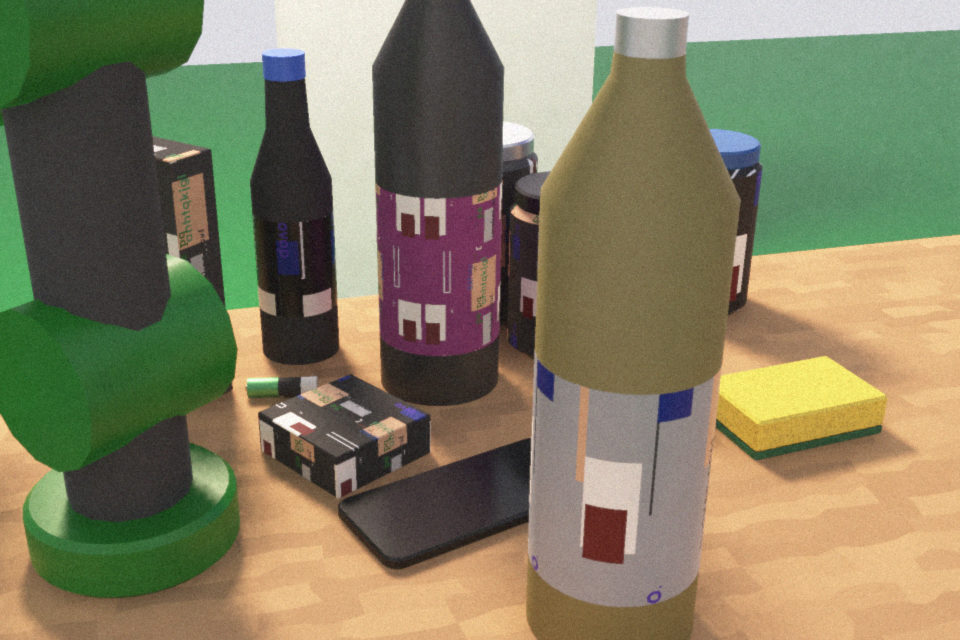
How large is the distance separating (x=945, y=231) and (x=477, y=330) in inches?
105.70

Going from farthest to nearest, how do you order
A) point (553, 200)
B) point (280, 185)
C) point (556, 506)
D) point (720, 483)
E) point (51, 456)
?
point (280, 185)
point (720, 483)
point (51, 456)
point (556, 506)
point (553, 200)

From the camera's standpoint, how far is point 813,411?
73.8cm

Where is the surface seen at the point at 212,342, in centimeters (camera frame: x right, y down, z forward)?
(-14.4, 1.2, 60.0)

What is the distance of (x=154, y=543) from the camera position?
590 millimetres

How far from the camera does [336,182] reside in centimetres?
239.1

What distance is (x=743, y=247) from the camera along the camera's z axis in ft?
3.019

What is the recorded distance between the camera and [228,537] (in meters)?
0.631

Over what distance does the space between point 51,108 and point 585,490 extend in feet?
0.988

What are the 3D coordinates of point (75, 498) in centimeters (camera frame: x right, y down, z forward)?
(-22.0, 9.7, 60.7)

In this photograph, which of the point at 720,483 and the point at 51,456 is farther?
the point at 720,483

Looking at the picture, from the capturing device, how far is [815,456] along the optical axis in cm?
74.1

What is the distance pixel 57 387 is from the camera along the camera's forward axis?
55.0 cm

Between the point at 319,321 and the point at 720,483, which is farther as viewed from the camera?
the point at 319,321

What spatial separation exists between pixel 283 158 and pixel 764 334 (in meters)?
0.411

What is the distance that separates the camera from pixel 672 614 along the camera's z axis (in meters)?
0.548

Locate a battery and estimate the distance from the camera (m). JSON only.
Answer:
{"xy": [280, 386], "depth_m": 0.799}

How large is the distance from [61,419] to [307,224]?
0.292 m

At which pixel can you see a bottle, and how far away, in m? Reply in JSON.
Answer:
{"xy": [628, 349], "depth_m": 0.479}
